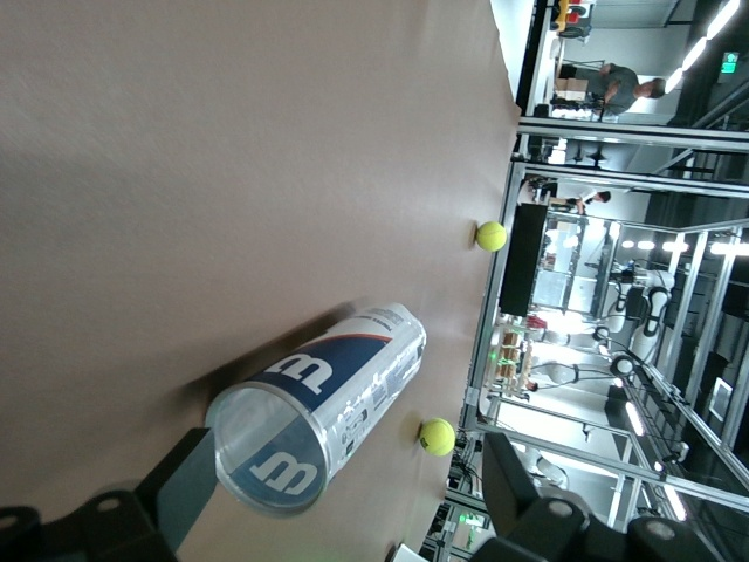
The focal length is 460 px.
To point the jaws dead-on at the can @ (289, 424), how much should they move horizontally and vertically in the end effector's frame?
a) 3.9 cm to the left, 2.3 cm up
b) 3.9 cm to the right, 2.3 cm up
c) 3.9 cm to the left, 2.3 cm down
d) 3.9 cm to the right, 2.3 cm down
c
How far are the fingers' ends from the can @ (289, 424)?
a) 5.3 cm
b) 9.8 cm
b
